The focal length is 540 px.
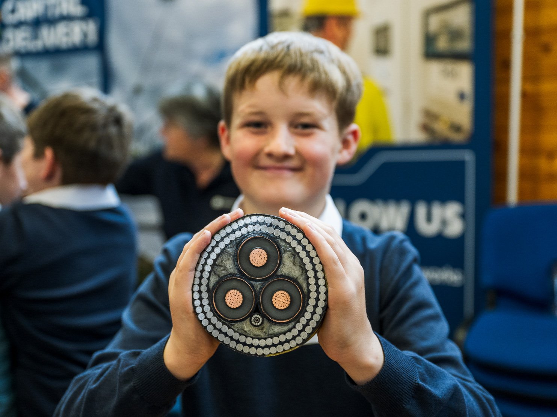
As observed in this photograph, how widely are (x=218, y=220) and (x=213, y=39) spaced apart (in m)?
2.68

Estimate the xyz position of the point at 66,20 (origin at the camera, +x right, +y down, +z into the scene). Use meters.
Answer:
(-1.43, -1.27, 3.62)

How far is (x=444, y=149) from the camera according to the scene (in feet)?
7.74

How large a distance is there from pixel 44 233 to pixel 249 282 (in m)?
0.87

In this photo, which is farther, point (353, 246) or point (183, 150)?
point (183, 150)

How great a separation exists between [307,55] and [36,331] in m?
0.91

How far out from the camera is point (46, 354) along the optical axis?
4.21ft

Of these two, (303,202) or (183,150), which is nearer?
(303,202)

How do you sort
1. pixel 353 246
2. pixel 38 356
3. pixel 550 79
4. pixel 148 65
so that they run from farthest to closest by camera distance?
pixel 148 65
pixel 550 79
pixel 38 356
pixel 353 246

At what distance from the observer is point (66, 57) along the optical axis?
3.67 m

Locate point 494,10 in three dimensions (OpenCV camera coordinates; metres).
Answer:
(0.91, -0.84, 2.26)

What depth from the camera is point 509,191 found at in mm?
2338

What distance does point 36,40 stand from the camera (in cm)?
378

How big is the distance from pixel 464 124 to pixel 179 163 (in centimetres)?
131

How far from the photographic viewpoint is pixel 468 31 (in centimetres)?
229

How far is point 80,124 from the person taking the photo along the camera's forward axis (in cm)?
144

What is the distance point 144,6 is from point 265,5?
99 cm

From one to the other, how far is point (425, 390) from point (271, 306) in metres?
0.25

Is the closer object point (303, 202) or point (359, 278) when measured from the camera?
point (359, 278)

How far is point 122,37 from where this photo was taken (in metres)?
3.43

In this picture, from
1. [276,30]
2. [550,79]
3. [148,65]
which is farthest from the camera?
[148,65]

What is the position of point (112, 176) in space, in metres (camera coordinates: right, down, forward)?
(-0.46, -0.09, 1.48)

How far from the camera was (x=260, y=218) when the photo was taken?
0.63 m
